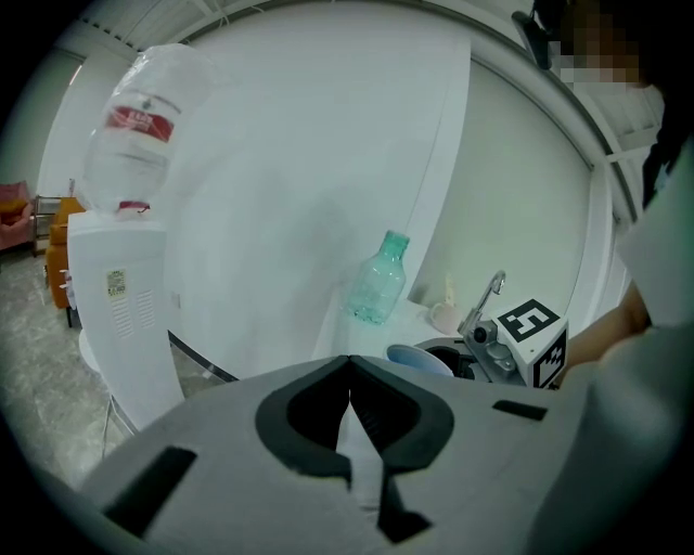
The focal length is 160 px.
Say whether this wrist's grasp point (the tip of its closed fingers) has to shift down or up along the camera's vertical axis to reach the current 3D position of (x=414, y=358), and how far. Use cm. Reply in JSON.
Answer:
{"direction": "down", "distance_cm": 3.8}

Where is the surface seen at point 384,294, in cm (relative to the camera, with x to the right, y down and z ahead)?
(9.3, 4.6, 40.9)

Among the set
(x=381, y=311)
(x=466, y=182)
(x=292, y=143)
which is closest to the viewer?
(x=381, y=311)

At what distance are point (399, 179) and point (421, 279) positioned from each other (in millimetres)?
417

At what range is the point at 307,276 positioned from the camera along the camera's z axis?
577mm

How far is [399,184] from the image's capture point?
0.494 meters

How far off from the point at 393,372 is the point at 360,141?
2.148ft

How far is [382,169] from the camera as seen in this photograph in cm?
48.8

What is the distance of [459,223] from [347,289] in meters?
0.588

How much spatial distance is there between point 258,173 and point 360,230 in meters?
0.452

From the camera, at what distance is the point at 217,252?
0.592 meters

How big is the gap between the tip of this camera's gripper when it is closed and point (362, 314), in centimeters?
30.9

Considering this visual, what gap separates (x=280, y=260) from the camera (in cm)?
57.5

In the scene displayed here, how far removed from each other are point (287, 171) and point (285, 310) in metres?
0.522

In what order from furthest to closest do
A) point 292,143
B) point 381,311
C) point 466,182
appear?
point 466,182, point 292,143, point 381,311

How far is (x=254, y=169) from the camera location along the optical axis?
1.700ft

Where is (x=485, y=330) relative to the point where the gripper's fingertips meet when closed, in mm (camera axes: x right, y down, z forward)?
(141, 5, 33)

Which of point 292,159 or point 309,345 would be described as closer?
point 292,159

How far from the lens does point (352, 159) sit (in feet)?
1.606

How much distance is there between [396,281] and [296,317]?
16.07 inches

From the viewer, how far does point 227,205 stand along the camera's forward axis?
552mm

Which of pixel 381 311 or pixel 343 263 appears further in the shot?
pixel 343 263

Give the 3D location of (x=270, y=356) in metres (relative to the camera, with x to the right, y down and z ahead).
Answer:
(-0.352, 0.364, 0.662)

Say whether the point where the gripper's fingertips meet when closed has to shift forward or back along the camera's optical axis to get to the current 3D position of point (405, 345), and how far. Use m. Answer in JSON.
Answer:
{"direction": "forward", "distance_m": 0.059}

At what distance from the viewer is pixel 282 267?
1.900 feet

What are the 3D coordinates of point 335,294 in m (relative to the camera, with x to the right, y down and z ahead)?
(-0.037, 0.054, 0.491)

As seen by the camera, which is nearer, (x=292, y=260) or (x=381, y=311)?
(x=381, y=311)
